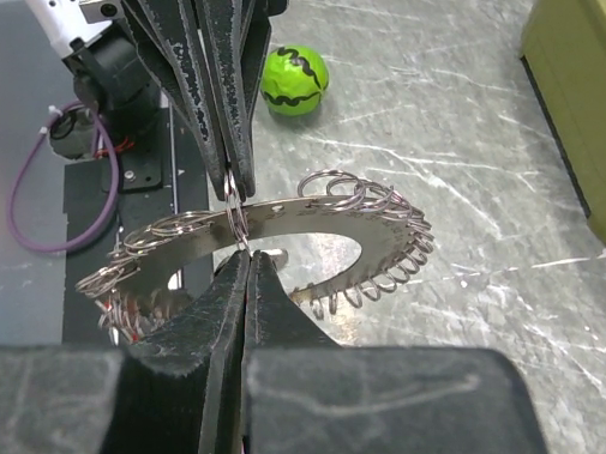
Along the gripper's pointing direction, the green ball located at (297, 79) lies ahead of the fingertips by thirty-six centimetres.
